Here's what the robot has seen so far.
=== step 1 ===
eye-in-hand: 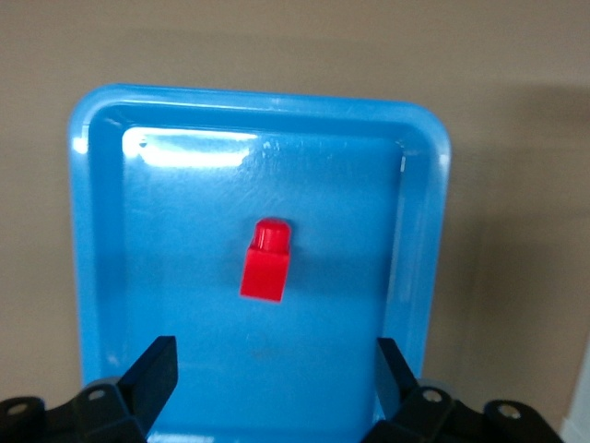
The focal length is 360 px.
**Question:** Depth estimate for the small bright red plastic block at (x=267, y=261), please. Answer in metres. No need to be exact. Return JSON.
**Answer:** {"estimate_m": 0.26}

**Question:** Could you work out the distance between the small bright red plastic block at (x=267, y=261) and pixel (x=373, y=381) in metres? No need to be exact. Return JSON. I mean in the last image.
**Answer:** {"estimate_m": 0.15}

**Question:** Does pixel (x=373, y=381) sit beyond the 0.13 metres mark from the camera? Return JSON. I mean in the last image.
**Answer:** {"estimate": true}

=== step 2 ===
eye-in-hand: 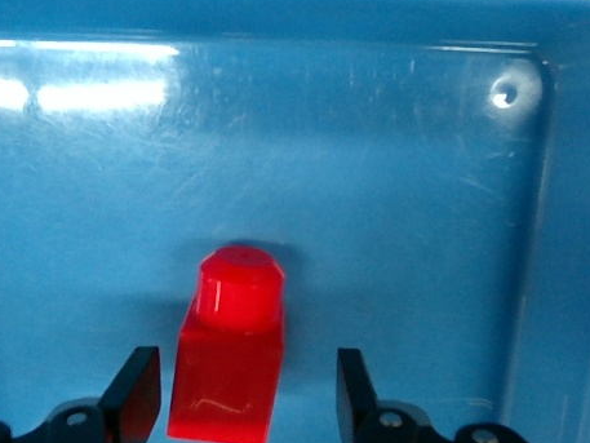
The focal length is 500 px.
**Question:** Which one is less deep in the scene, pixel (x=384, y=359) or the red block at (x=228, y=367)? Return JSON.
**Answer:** {"estimate": "red block at (x=228, y=367)"}

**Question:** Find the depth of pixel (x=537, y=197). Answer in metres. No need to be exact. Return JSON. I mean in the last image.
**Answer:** {"estimate_m": 0.17}

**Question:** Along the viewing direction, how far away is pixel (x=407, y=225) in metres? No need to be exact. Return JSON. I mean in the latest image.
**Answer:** {"estimate_m": 0.17}

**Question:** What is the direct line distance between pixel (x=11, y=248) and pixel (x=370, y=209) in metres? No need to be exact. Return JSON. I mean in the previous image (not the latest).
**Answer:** {"estimate_m": 0.29}

